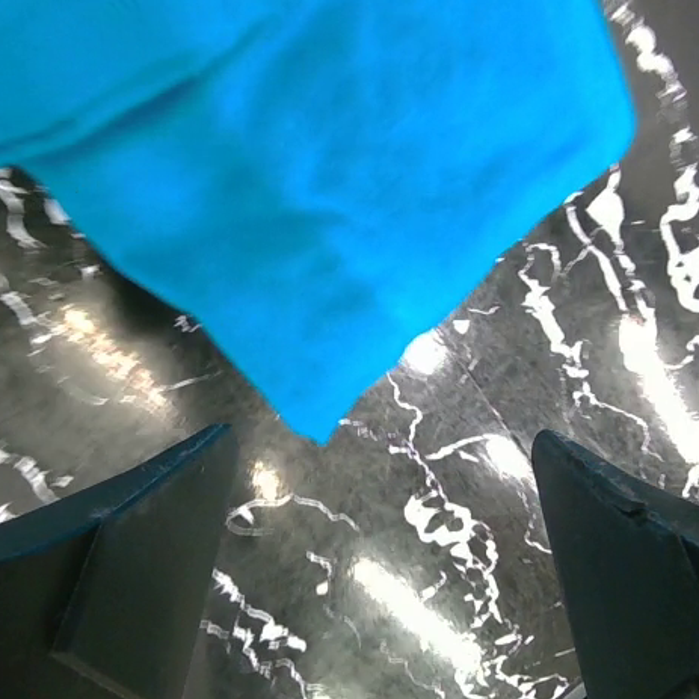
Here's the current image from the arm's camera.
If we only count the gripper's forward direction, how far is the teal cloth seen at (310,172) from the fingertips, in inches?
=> 3.1 in.
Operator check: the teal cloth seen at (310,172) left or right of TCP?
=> Left for the teal cloth seen at (310,172).
